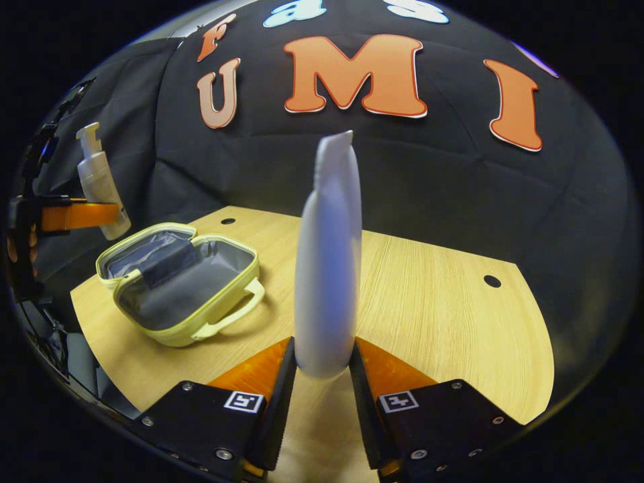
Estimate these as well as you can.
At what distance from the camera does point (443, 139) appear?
Around 15.5 in.

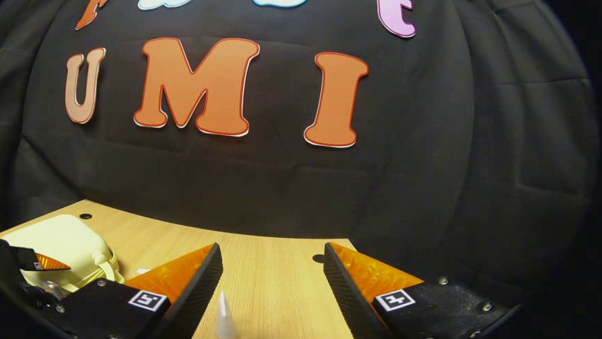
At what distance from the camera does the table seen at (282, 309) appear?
Around 15.9 in.

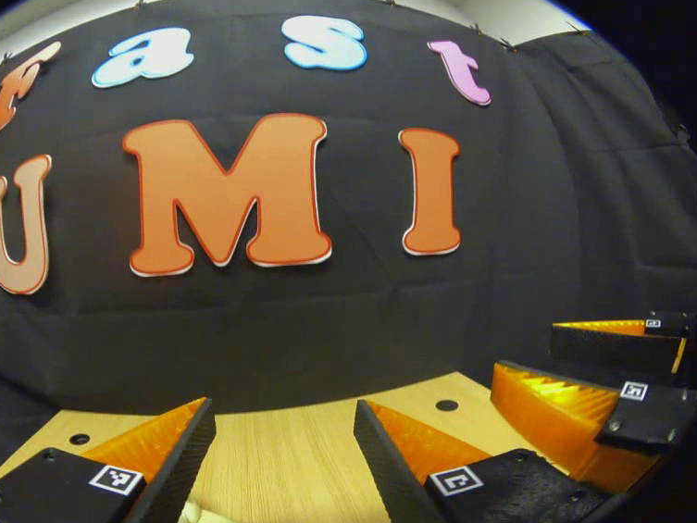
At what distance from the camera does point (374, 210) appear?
Around 22.8 in.

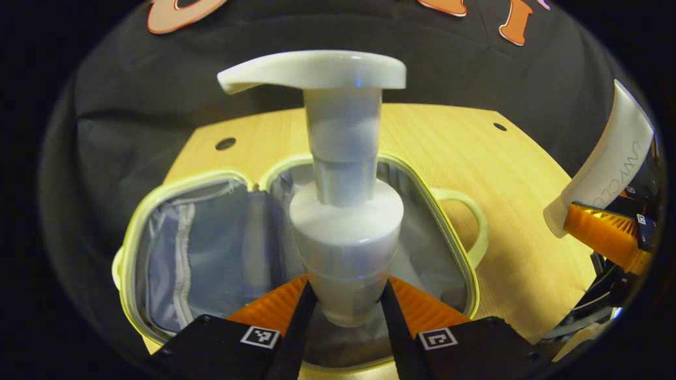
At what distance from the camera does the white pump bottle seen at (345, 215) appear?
Around 3.1 in.

